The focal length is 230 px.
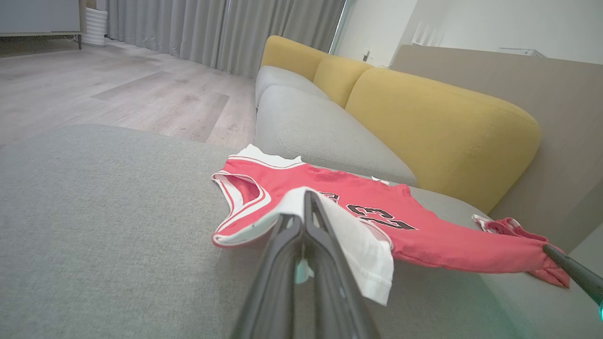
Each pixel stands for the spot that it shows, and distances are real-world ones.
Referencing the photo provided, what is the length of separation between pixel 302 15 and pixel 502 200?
346.9cm

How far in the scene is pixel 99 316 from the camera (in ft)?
0.570

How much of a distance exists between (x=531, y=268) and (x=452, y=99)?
2.526 feet

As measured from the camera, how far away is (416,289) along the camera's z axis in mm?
297

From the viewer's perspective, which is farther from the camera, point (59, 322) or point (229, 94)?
point (229, 94)

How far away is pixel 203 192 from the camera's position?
1.065 ft

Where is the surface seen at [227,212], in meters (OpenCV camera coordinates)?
(-0.098, 0.044, 0.306)

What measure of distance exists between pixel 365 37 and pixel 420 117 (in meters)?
1.887

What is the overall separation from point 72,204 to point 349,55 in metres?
3.002

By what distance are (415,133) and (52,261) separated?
1.088m

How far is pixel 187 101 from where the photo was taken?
1.773 meters

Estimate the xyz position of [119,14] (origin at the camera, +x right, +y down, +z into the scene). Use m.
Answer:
(-2.420, -2.208, 2.908)

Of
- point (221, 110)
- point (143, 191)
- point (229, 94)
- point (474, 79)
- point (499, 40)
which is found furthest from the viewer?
point (229, 94)

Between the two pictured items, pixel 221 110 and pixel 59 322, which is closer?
pixel 59 322

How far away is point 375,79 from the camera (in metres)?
1.415

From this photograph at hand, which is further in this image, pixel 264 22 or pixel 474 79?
pixel 264 22

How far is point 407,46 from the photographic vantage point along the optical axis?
1.680m

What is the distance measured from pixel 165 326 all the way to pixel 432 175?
0.903 m

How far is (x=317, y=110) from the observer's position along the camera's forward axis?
1137 mm

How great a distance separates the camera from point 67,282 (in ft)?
0.601

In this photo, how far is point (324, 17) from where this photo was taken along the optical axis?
3.281 metres

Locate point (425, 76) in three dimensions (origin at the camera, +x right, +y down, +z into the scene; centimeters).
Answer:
(79.1, -66.3, 144.6)

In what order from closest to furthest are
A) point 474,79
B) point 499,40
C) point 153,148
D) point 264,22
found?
point 153,148 → point 474,79 → point 499,40 → point 264,22
